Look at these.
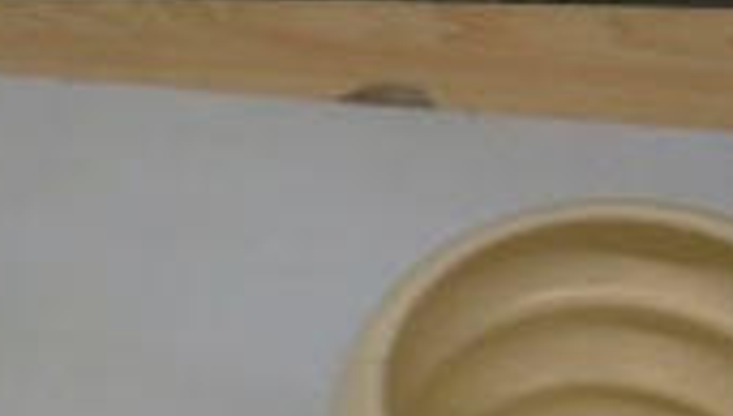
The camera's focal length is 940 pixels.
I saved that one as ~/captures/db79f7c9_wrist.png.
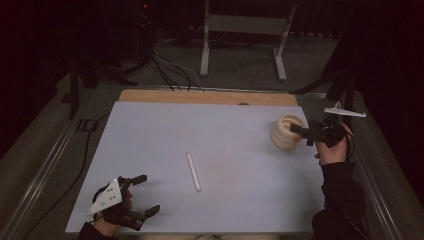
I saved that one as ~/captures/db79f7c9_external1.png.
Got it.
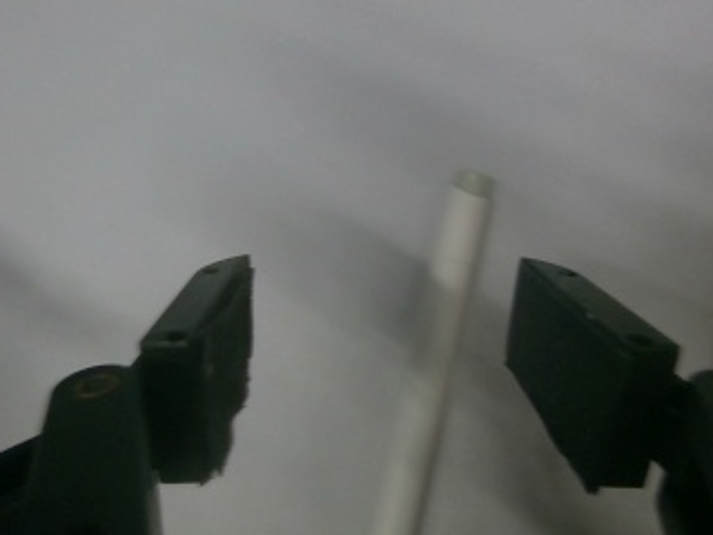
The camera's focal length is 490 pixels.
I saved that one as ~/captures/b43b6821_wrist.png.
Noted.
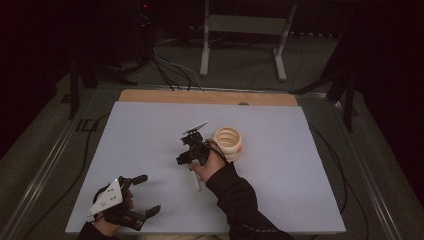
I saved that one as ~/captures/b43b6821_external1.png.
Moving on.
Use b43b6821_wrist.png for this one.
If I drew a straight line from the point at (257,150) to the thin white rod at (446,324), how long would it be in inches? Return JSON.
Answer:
{"estimate_in": 3.5}
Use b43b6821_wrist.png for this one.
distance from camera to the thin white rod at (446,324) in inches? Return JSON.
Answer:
{"estimate_in": 6.0}
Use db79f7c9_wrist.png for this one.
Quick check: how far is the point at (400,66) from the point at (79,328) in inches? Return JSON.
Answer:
{"estimate_in": 7.8}
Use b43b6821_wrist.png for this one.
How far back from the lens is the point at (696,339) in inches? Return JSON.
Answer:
{"estimate_in": 5.6}
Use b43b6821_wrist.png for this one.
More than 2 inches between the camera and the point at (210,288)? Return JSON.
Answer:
{"estimate": true}
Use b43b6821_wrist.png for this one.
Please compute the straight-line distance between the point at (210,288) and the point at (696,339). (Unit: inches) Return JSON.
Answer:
{"estimate_in": 5.4}
